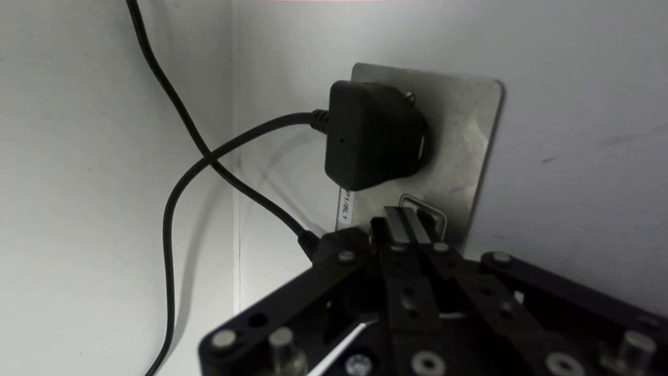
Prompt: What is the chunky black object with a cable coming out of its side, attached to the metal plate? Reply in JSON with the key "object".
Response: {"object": "power plug"}

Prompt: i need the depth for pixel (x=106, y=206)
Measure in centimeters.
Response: ~29.5 centimetres

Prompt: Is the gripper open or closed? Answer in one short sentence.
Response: The gripper is closed.

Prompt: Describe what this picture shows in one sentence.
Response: A robot gripper reaches toward a metal wall socket plate beside a corner, where a black plug is fitted and black cords run across the pale wall.

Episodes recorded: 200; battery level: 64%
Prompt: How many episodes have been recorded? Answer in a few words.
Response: 200 episodes

